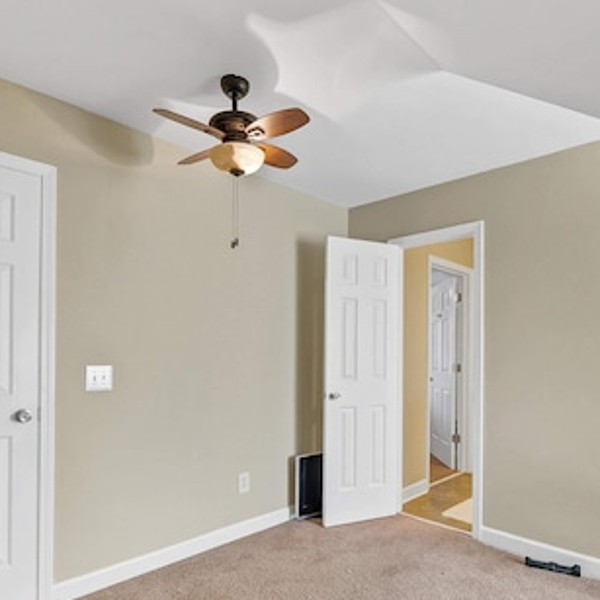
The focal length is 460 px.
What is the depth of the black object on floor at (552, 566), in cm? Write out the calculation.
Edge pixels: (523, 562), (581, 572)
True size: about 33.5 cm
Apparent size = sqrt((581 - 523)^2 + (572 - 562)^2) = 59 px
Depth = focal length * true size / apparent size = 460 * 33.5 / 59 = 261.2 cm
